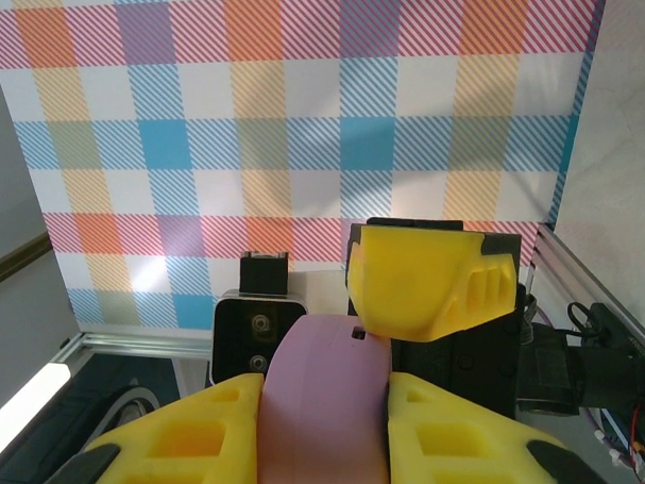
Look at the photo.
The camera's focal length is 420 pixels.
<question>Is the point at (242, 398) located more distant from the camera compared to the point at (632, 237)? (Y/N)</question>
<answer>N.</answer>
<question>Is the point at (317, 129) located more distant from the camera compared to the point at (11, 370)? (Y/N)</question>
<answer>N.</answer>
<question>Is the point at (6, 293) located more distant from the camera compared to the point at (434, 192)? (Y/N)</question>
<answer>Y.</answer>
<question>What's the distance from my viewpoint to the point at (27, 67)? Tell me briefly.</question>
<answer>The depth is 69.4 cm.</answer>
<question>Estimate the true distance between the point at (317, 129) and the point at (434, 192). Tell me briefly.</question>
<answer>Close to 22.0 cm.</answer>
